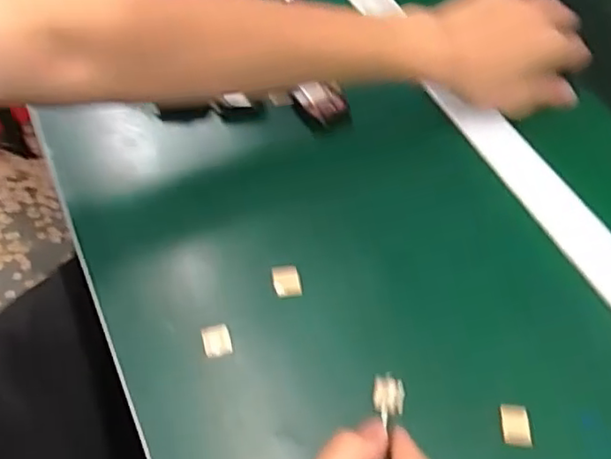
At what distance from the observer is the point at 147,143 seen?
3.000 ft

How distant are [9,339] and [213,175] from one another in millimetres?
231

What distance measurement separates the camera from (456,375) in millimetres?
486

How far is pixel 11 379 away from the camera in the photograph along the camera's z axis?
1.673 ft

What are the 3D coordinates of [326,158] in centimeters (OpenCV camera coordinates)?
(1.7, -5.7, 49.2)

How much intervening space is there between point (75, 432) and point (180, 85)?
10.92 inches

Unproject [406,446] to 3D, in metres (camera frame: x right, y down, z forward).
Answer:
(0.049, 0.105, 0.300)

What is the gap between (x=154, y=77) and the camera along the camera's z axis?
37.5 cm

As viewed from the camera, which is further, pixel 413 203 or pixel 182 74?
pixel 413 203

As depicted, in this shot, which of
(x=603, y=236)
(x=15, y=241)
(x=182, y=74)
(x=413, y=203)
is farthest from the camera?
(x=15, y=241)

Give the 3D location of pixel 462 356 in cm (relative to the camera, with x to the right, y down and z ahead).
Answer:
(12.3, 9.9, 48.6)

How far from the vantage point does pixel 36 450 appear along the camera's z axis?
46.5cm

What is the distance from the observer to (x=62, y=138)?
0.89 m

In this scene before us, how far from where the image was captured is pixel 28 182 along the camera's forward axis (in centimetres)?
137.7

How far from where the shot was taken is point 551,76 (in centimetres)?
49.2

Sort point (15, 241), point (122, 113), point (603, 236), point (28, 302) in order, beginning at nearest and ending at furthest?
point (603, 236)
point (28, 302)
point (122, 113)
point (15, 241)

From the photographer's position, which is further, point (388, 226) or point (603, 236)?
point (388, 226)

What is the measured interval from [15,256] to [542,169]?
3.656 feet

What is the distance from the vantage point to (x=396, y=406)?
352 millimetres

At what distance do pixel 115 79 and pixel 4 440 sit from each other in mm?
287

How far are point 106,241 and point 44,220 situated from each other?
2.895ft

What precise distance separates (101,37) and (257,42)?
0.328 ft

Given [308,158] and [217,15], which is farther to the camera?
[308,158]
